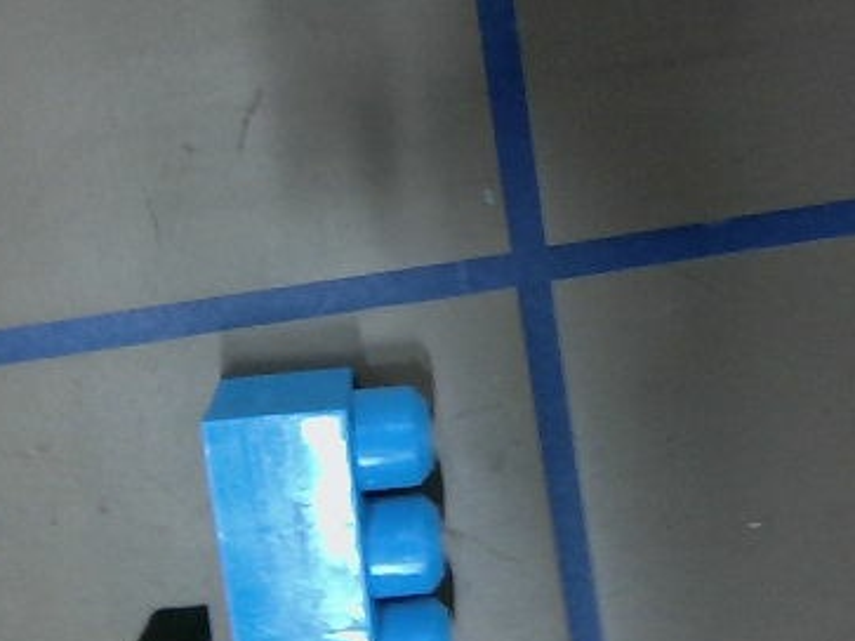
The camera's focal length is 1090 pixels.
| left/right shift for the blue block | 0.047 meters to the left |
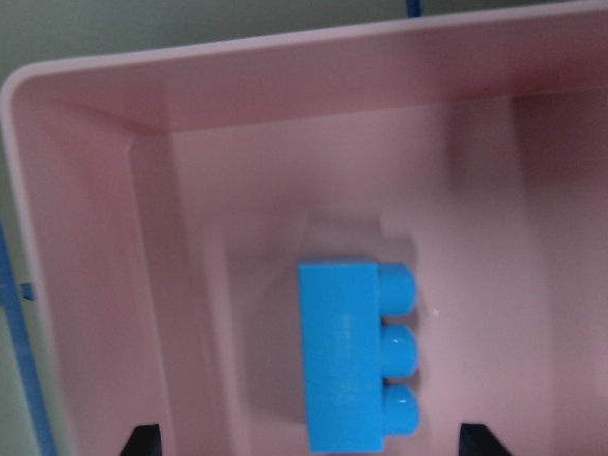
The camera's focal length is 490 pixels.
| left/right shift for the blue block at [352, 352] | 0.028 meters to the right |
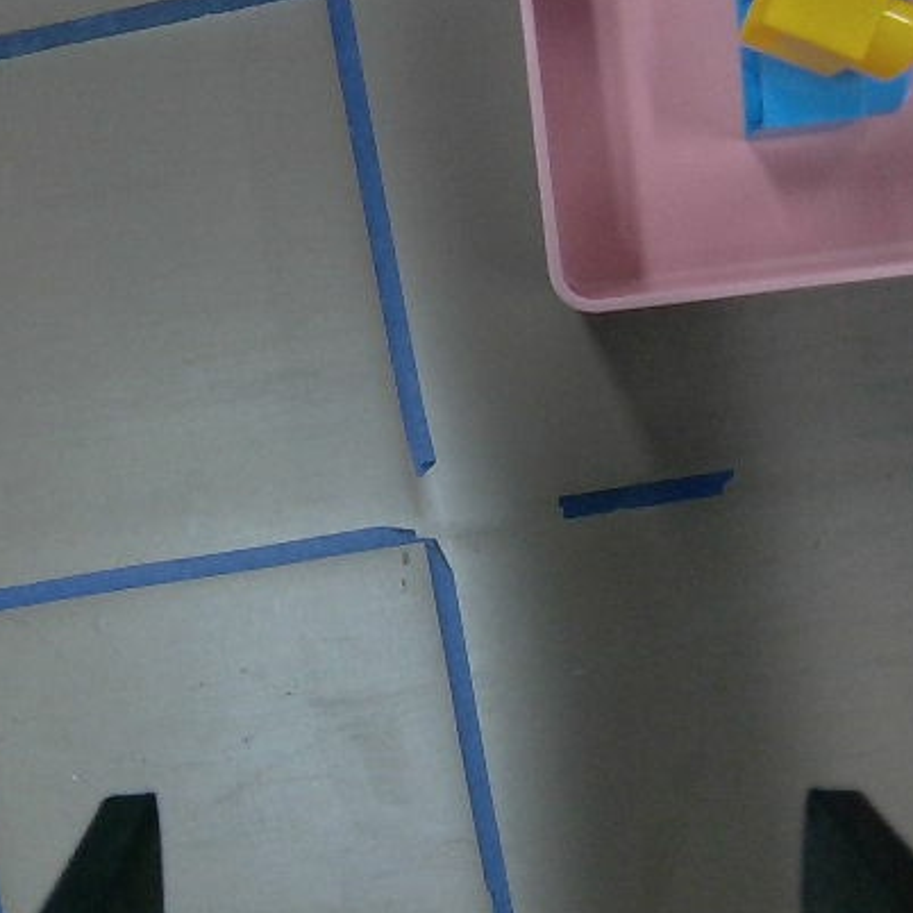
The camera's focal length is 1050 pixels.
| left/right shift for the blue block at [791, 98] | 0.134 meters to the right |
